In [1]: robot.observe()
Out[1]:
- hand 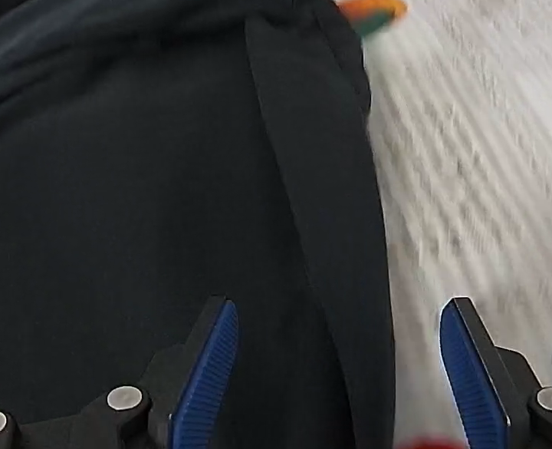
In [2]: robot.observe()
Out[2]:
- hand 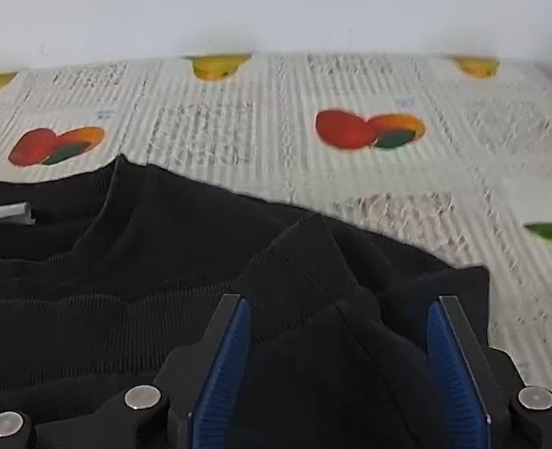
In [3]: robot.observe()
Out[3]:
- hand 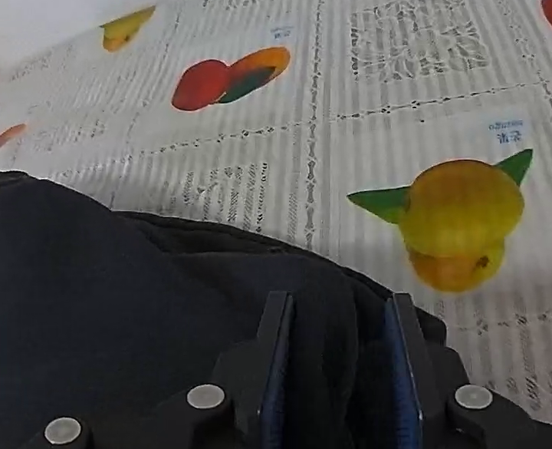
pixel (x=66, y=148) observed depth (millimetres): 326
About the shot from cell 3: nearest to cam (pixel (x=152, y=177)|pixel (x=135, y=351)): pixel (x=135, y=351)
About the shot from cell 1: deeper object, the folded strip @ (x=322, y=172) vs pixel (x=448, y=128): pixel (x=448, y=128)
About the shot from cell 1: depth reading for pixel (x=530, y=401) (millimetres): 73
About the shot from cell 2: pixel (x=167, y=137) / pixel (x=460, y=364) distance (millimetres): 299
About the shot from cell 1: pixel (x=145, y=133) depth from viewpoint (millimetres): 191
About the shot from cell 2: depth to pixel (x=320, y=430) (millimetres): 174
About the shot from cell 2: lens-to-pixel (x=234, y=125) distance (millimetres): 354
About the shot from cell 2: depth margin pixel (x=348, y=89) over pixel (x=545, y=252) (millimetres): 131
